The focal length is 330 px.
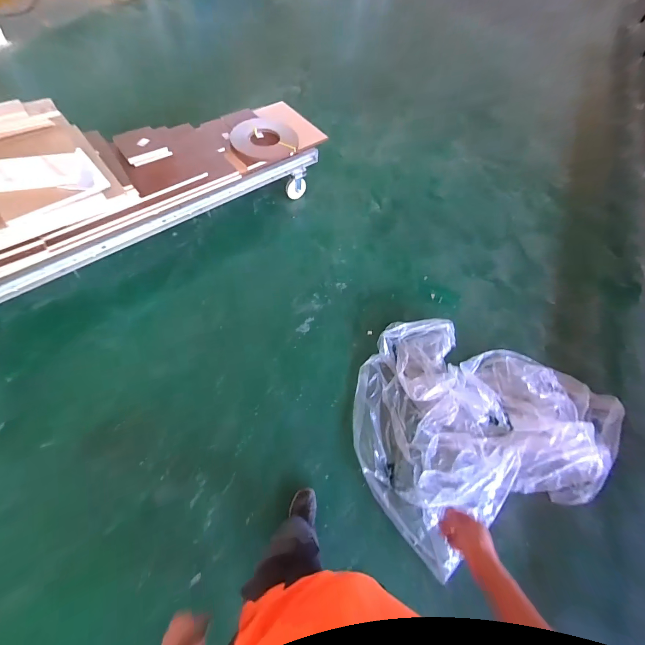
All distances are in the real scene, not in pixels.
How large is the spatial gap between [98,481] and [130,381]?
0.414m

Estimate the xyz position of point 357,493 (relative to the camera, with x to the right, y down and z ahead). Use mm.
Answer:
(151, 732, 1402)

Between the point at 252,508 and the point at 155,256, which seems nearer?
the point at 252,508

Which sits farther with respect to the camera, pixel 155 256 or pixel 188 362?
pixel 155 256

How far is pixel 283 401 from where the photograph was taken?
1.593m

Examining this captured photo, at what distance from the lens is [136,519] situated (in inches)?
49.52

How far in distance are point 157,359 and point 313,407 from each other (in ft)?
2.569

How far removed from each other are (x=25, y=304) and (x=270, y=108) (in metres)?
1.899

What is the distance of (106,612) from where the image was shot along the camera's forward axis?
1122 millimetres

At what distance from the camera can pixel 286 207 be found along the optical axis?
93.03 inches

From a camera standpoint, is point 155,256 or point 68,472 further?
point 155,256

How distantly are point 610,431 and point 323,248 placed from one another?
5.816 ft

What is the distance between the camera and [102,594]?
3.745 feet

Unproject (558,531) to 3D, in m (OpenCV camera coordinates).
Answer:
(1.026, 0.908, 1.425)

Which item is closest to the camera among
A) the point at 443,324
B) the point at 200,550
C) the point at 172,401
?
the point at 200,550

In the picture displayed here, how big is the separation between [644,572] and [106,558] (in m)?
2.143

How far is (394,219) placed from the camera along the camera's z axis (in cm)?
245.2

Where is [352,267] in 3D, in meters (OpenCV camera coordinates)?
(0.191, -0.354, 2.106)

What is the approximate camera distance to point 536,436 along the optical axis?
1.513m

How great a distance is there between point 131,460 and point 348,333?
3.928ft

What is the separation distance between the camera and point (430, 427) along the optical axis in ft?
5.043

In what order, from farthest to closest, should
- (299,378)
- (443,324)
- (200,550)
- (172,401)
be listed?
(443,324)
(299,378)
(172,401)
(200,550)

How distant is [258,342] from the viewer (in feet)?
5.554
